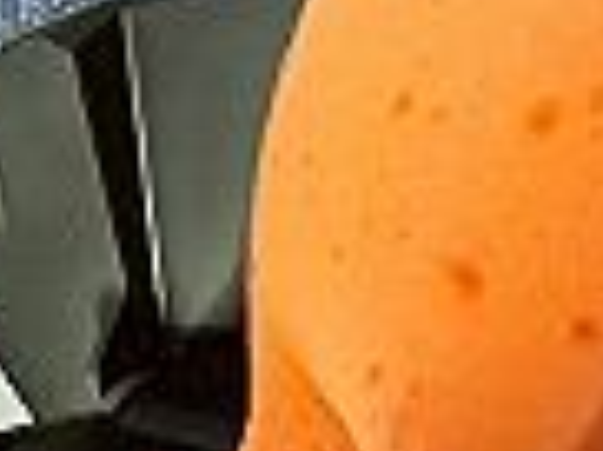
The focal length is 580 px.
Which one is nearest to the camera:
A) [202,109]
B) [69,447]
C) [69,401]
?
[69,447]

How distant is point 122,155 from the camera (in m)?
0.438

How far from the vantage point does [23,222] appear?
1.612 feet

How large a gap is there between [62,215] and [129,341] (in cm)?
11.2

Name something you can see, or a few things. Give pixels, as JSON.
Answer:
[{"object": "orange sponge", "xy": [573, 202]}]

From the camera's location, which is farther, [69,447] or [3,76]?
[3,76]

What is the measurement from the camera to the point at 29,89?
1.431 feet

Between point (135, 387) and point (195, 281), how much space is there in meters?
0.089

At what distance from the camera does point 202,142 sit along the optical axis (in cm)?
42.0

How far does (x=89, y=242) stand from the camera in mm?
458

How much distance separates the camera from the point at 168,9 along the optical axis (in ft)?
1.343

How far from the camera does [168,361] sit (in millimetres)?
453

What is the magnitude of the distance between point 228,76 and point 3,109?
18.9cm

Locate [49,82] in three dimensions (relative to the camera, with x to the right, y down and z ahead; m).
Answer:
(-0.178, -0.101, 0.424)

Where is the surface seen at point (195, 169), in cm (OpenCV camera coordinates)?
(-7.7, -4.1, 42.9)

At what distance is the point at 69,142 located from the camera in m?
0.432

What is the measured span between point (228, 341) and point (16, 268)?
21.1 centimetres

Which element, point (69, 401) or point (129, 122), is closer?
point (129, 122)
